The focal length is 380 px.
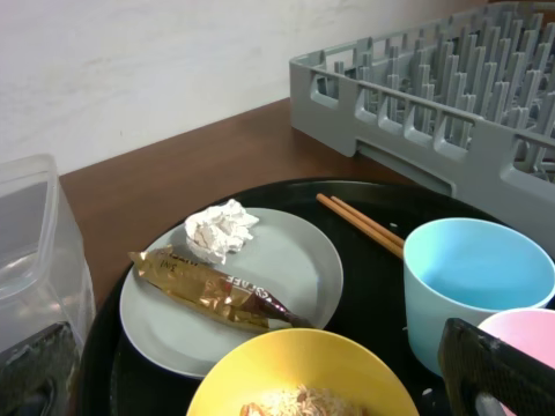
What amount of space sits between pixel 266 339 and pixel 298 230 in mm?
153

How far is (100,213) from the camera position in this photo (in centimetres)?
46.6

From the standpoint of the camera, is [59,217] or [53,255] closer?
[53,255]

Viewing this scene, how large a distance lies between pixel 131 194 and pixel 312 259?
0.920 feet

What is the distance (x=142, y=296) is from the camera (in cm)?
32.2

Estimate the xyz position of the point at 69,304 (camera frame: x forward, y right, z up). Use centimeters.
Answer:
(27.2, -15.5, -7.2)

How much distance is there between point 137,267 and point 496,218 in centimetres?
32.7

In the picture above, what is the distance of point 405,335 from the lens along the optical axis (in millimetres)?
279

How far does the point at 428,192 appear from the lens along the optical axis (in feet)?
1.28

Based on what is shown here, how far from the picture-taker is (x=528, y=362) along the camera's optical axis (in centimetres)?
7.2

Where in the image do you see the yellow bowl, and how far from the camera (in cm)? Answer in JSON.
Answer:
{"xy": [296, 376], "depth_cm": 23.9}

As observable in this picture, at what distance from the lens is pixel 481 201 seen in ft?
1.17

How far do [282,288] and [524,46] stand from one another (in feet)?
2.02

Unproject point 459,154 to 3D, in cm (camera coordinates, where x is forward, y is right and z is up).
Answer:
(37.0, 17.6, 5.2)

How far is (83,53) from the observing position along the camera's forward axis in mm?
515

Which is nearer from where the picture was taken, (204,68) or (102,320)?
(102,320)

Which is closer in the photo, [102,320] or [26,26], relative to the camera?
[102,320]

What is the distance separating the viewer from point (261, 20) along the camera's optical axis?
643mm
